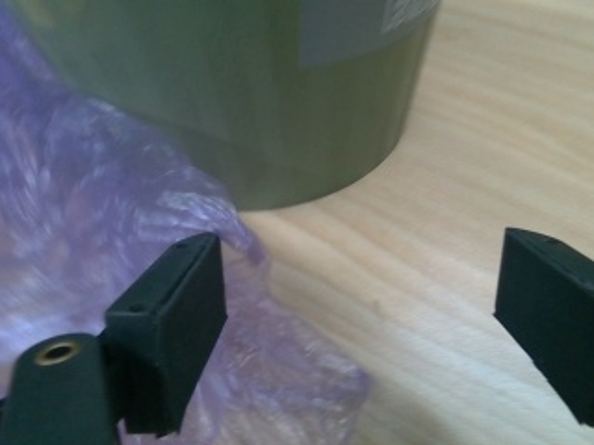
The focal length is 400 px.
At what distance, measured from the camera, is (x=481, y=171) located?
0.184 metres

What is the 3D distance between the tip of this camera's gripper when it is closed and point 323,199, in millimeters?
72

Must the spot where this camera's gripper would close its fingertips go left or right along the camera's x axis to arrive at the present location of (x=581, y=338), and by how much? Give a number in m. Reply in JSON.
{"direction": "right", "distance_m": 0.031}

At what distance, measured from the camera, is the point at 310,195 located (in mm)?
178

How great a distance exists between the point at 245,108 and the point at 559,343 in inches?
4.35

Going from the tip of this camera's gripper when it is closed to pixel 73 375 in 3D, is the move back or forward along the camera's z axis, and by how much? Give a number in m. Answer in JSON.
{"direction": "back", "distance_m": 0.054}

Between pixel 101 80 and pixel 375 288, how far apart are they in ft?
0.400

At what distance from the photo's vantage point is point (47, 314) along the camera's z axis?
14.5cm

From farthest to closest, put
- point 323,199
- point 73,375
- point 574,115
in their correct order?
point 574,115
point 323,199
point 73,375

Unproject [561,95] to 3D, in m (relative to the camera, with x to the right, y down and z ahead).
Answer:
(0.148, -0.071, 0.215)

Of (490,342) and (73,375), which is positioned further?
(490,342)

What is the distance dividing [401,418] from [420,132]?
138 millimetres

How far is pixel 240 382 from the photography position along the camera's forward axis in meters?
0.134

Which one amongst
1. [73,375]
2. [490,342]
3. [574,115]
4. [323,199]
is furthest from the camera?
[574,115]

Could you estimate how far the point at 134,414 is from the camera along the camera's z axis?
6.5 cm

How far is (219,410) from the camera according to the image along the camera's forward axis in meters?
0.129

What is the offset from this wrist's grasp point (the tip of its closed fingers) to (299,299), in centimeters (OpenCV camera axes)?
(-1.6, 2.0, 4.0)

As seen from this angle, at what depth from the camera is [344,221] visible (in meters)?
0.172

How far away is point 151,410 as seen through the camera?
2.53 inches

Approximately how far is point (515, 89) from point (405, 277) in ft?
0.472

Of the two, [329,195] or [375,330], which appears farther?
[329,195]

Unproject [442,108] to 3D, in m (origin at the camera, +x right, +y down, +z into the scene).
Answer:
(0.080, -0.062, 0.214)

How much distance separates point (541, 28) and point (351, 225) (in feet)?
0.702

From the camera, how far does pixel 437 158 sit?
191 mm

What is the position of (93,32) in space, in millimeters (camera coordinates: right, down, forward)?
(-60, -56, 123)

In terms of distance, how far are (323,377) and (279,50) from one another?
10.4 centimetres

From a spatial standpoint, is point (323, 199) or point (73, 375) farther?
point (323, 199)
